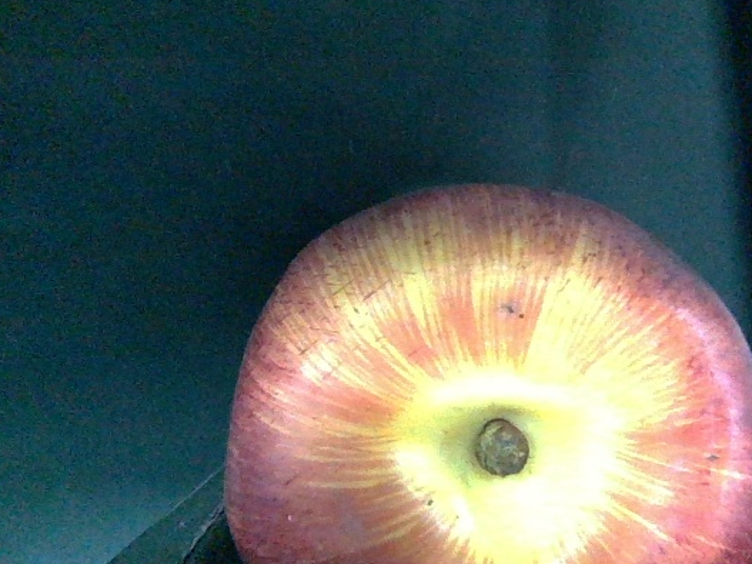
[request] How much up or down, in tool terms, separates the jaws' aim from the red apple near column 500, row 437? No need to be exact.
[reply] Up 1 in.
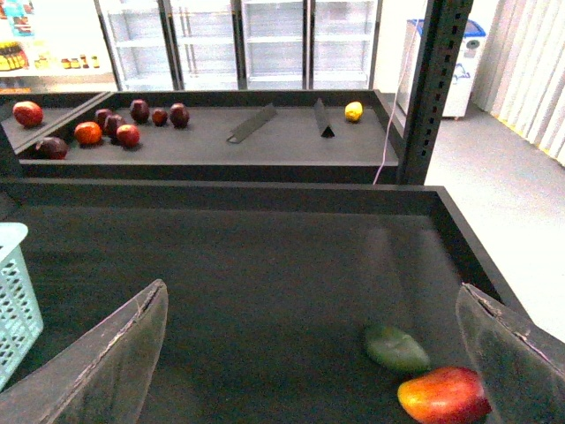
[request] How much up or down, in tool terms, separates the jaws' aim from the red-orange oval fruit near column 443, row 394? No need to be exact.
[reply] Down 13 in.
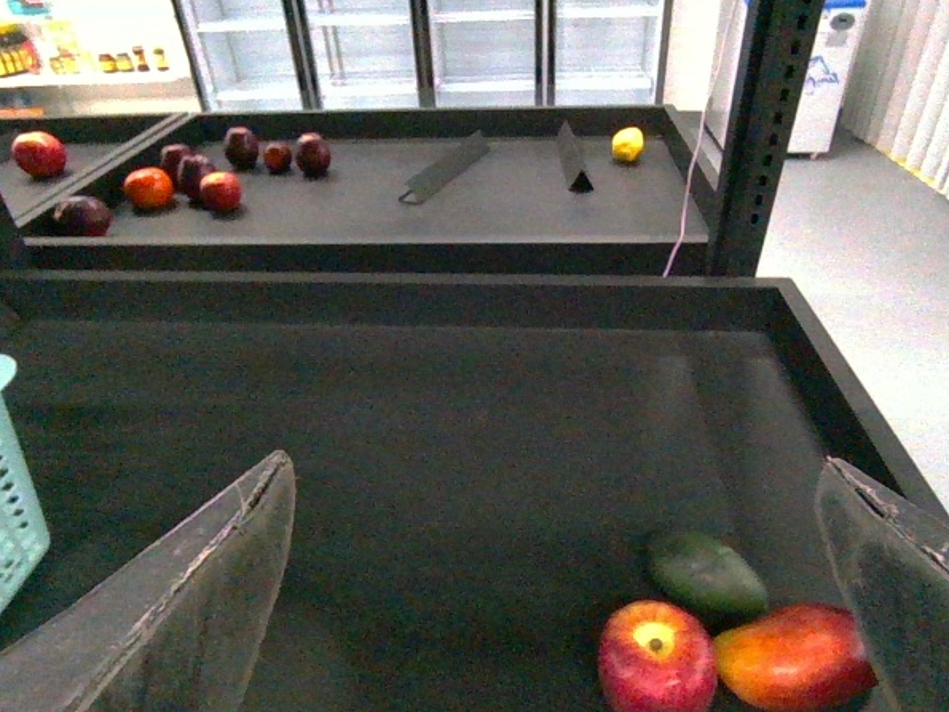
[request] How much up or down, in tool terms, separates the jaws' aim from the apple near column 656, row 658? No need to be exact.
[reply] Down 13 in.
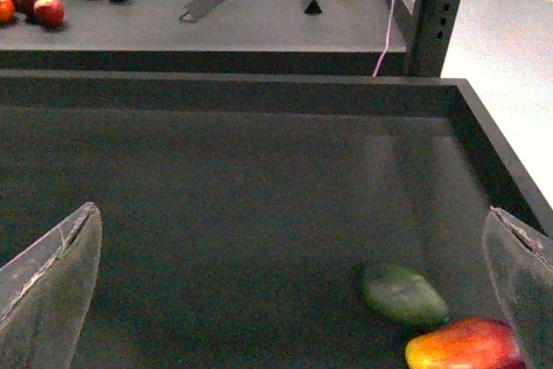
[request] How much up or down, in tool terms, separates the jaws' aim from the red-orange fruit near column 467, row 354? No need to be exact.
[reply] Down 13 in.
